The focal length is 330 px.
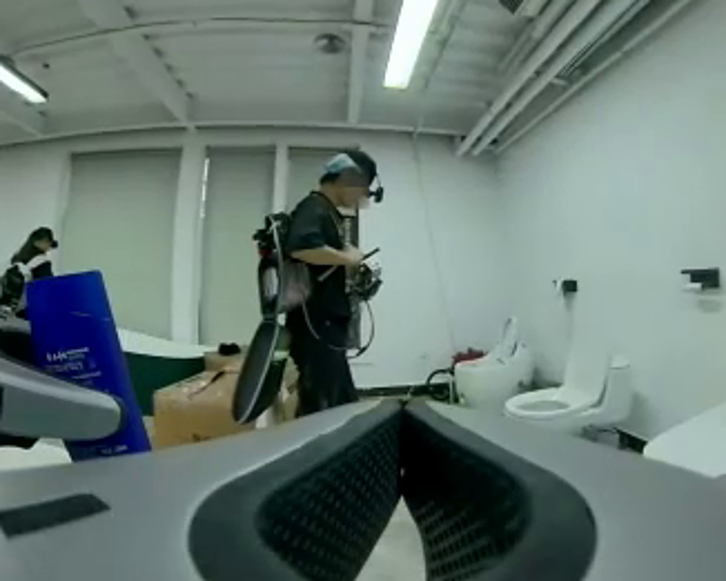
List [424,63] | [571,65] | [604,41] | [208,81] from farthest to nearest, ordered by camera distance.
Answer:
1. [208,81]
2. [424,63]
3. [571,65]
4. [604,41]

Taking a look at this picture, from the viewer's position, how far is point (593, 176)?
185.4cm

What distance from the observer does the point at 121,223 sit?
3.172 meters

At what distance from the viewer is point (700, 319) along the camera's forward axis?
1.166 meters

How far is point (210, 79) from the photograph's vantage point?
2.468 metres

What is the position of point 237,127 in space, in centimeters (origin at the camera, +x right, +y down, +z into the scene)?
(-134.7, -164.2, 318.3)

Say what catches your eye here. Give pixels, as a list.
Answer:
- bottle [76, 357]

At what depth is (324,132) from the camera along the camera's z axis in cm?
324.4

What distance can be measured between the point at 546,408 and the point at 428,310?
1727mm

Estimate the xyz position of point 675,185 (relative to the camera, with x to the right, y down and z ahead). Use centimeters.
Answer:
(159.2, -49.1, 123.0)

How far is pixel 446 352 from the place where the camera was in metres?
3.242

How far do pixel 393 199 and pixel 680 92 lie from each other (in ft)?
8.426

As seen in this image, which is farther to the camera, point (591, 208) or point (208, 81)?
point (208, 81)

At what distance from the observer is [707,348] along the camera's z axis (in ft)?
3.705

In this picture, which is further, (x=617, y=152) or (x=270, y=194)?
(x=270, y=194)

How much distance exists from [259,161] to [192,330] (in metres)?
1.823

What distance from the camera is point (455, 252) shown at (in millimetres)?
3263

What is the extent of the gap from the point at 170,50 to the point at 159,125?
1011mm
